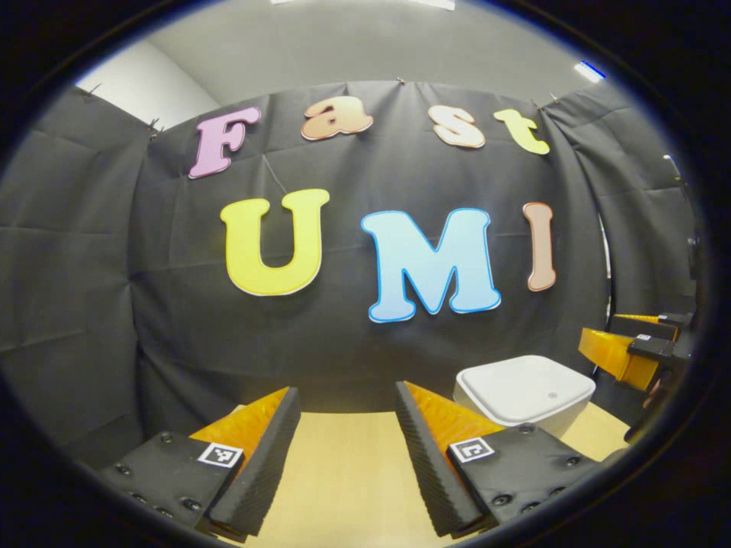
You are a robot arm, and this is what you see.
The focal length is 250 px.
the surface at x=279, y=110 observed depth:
69.9 centimeters
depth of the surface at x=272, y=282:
64.2 centimeters
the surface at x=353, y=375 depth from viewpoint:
65.0 centimeters
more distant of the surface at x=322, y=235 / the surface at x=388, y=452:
the surface at x=322, y=235
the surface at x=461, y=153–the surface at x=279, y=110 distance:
69.1 centimeters
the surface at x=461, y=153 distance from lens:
67.3 centimeters
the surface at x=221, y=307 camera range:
64.0 centimeters
